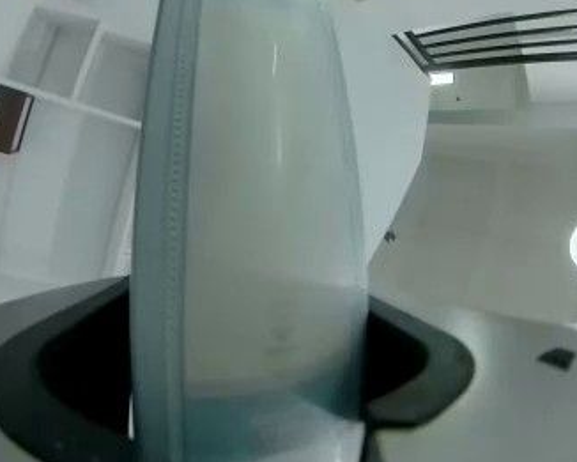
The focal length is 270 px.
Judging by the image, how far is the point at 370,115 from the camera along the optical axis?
1.771m

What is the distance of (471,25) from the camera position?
4.983 ft

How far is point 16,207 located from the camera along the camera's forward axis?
656 mm

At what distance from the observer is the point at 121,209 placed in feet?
2.865

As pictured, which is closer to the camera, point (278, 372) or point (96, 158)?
point (278, 372)

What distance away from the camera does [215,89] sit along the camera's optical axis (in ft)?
0.240

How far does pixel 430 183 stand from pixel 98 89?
466.6cm

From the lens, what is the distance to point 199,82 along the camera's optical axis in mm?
71

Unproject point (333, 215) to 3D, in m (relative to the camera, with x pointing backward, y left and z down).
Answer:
(-0.093, -0.015, -0.005)

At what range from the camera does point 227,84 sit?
0.245 feet

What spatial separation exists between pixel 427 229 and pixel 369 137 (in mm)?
3029

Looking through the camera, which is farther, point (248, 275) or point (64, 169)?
point (64, 169)

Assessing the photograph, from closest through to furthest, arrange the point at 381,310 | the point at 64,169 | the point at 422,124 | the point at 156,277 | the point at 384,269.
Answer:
the point at 156,277
the point at 381,310
the point at 64,169
the point at 422,124
the point at 384,269

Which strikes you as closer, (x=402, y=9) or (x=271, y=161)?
(x=271, y=161)

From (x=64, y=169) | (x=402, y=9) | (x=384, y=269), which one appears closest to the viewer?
(x=64, y=169)

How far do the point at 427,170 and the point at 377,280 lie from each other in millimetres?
1995

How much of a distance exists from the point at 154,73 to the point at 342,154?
0.231ft

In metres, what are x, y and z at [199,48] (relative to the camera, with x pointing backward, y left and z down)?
(-0.070, 0.028, -0.059)

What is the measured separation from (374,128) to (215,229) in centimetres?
201.5

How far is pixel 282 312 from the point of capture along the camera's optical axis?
0.282ft

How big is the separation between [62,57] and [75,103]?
29.3 centimetres

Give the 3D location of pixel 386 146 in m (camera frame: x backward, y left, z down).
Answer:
(-2.015, -0.786, -0.627)

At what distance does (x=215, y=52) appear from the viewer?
72mm
